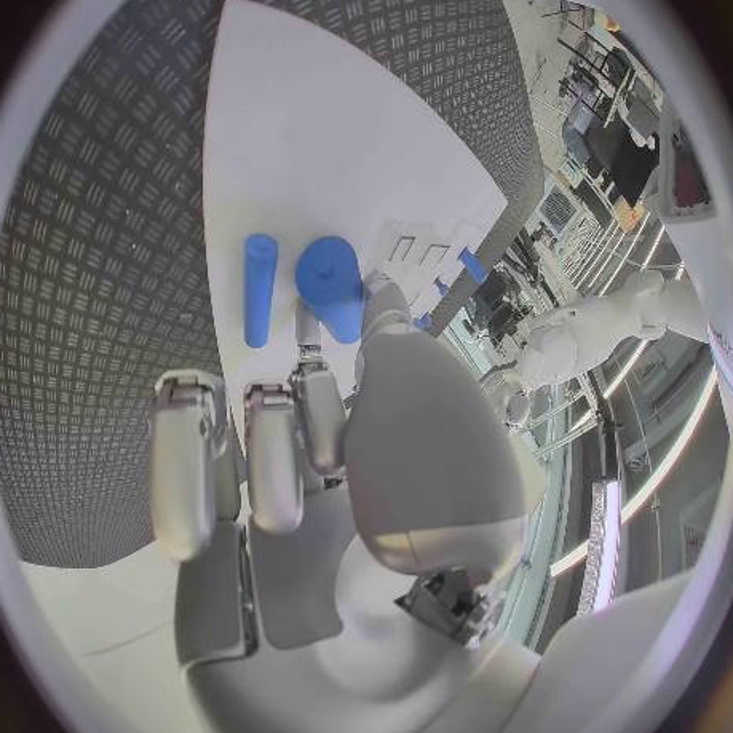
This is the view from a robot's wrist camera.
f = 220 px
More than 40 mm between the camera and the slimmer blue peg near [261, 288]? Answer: Yep
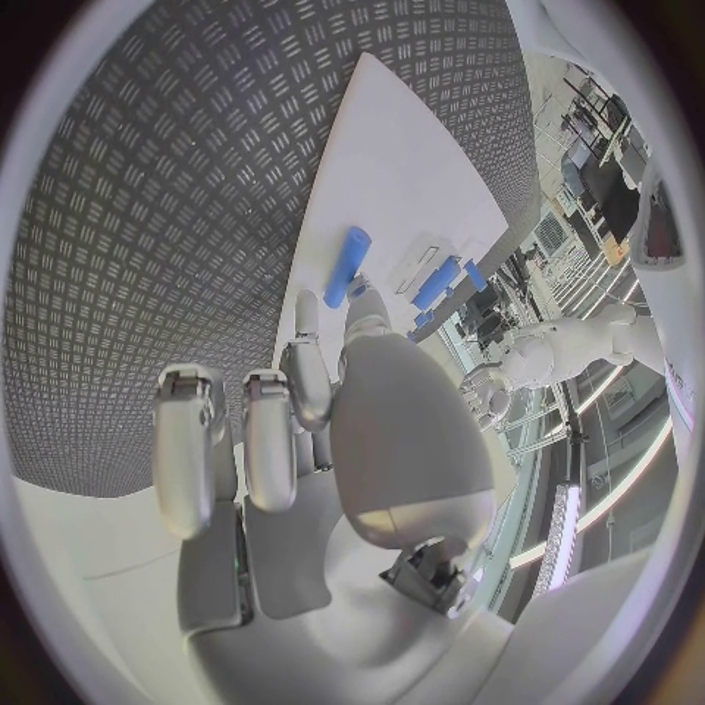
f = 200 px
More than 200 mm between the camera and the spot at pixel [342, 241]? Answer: Nope
